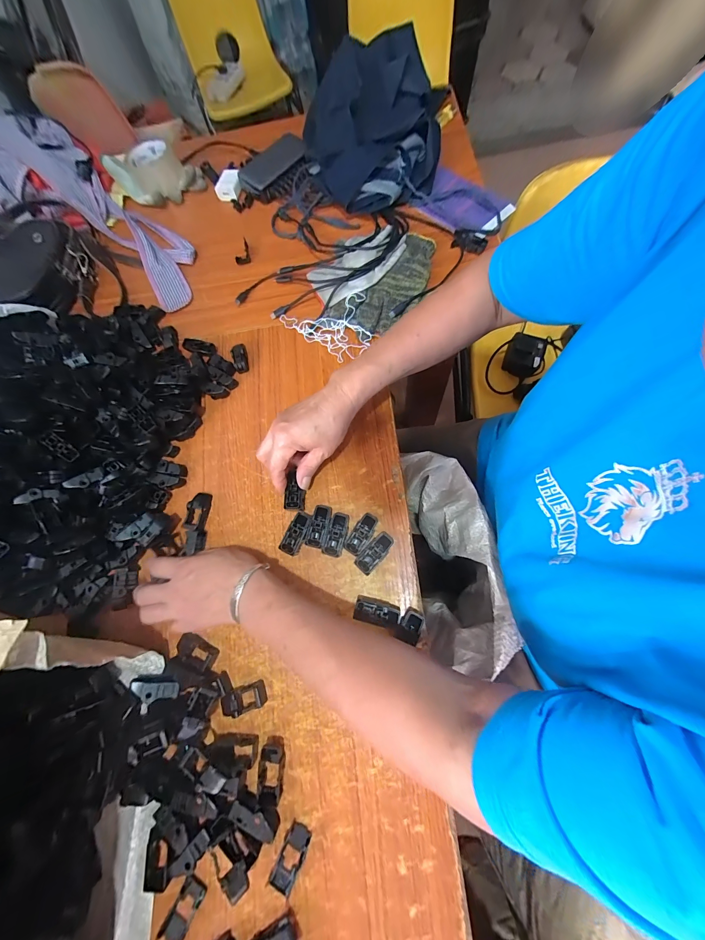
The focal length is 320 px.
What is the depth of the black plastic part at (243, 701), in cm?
34.2
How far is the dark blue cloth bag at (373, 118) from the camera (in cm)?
52.3
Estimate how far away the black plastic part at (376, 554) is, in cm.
36.8
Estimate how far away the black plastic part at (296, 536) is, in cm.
38.6
